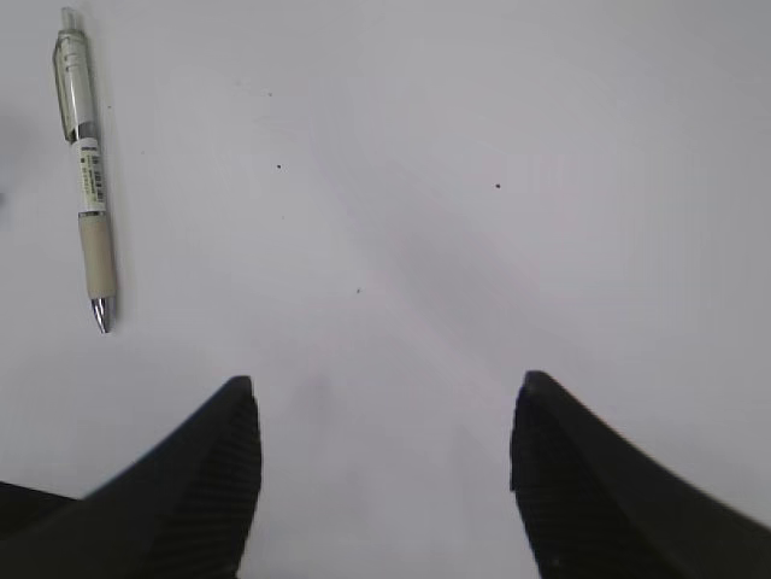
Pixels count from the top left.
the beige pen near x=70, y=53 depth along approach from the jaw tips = 18.9 cm
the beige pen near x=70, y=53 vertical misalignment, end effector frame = 5.0 cm up
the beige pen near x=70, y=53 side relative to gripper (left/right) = left
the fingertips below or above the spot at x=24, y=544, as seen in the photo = above
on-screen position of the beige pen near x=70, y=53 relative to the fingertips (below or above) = above
